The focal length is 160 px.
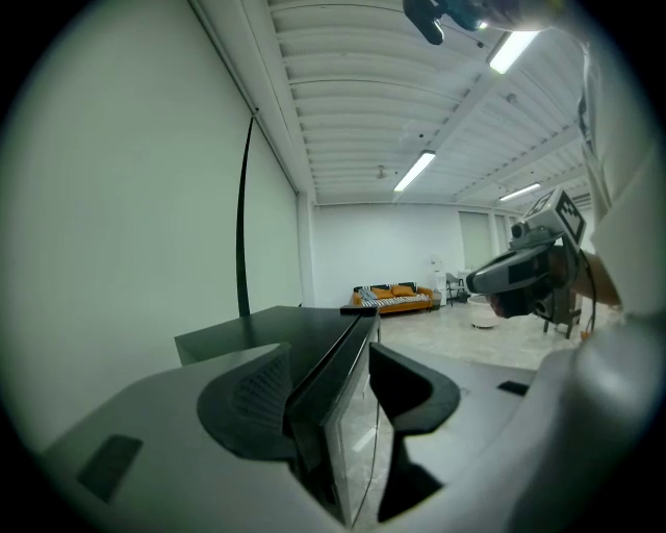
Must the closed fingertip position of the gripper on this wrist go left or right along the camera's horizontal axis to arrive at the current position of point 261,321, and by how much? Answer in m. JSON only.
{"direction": "left", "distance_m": 0.212}

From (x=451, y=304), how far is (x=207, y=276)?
4826 mm

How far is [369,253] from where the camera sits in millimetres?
3888

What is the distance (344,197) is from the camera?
12.226 ft

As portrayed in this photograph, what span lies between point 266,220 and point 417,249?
150.13 inches

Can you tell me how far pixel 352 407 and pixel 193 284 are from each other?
153.2 cm

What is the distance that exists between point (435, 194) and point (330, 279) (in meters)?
3.744

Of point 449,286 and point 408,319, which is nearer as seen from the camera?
point 408,319

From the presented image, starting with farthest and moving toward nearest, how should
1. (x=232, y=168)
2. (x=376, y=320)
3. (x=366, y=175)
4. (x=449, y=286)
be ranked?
(x=449, y=286) > (x=366, y=175) > (x=232, y=168) > (x=376, y=320)

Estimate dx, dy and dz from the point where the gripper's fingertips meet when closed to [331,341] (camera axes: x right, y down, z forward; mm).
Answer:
(-9, 84, 166)

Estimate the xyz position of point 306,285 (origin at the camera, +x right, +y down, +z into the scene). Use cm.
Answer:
(-45.9, 32.4, 280.0)

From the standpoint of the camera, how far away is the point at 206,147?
581 millimetres

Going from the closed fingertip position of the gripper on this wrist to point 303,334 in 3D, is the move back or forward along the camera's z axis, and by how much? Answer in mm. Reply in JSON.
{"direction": "forward", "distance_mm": 209}

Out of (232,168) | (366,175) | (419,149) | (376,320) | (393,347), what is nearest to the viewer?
(393,347)

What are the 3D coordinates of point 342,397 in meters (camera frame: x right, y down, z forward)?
(0.012, 0.146, 0.148)

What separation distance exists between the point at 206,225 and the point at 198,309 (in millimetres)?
420

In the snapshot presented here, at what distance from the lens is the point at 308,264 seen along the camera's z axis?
279.7 cm

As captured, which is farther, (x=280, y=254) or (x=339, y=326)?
(x=280, y=254)

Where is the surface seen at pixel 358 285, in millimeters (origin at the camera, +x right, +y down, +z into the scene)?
(665, 451, 3895)

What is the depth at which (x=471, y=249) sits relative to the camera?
3943 millimetres

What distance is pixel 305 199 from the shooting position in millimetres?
2797

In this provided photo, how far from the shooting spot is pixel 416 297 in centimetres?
333.6

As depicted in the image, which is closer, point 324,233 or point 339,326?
point 339,326

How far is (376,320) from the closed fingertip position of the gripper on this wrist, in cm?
32.2

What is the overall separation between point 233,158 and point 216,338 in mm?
1142

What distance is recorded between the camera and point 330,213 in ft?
12.740

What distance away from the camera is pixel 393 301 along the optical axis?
3.317m
